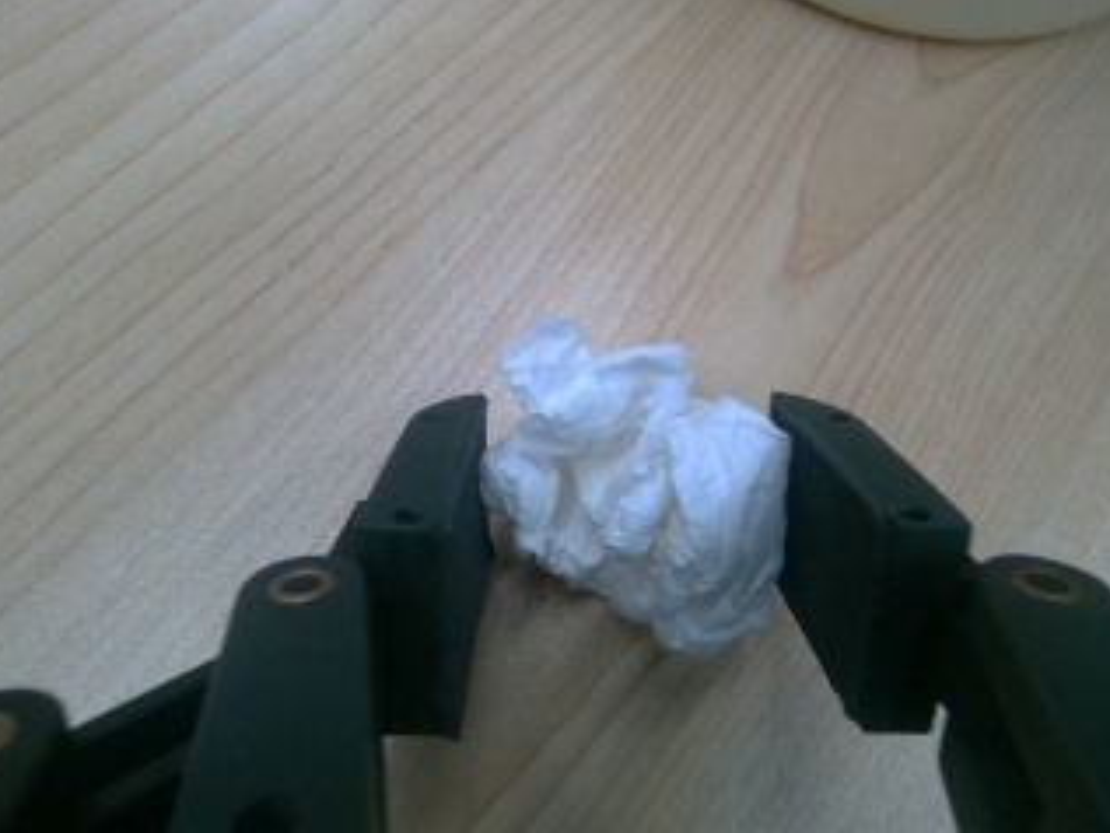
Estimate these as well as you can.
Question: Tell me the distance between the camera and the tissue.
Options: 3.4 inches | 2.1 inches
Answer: 3.4 inches

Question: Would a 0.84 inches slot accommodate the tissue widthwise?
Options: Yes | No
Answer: No

